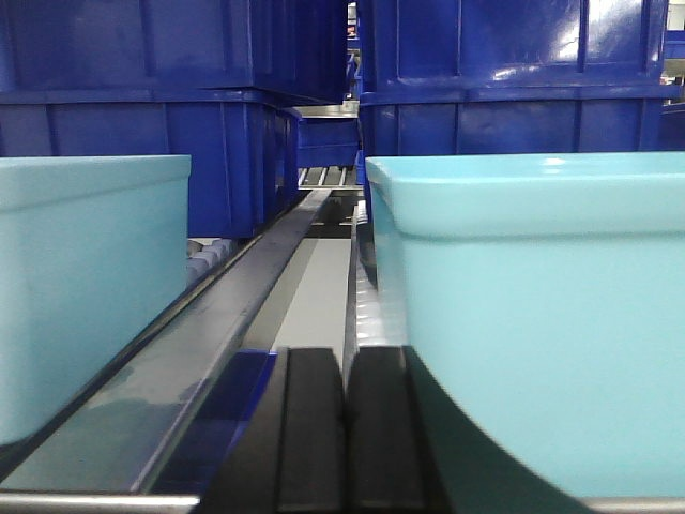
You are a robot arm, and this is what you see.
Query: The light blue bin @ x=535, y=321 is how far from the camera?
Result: Approx. 195 mm.
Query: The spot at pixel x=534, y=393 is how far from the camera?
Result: Approx. 206 mm.
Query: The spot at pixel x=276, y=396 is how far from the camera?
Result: Approx. 95 mm.
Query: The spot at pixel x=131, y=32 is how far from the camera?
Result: Approx. 590 mm.
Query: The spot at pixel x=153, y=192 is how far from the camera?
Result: Approx. 370 mm.
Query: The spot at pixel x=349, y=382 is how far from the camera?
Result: Approx. 99 mm.
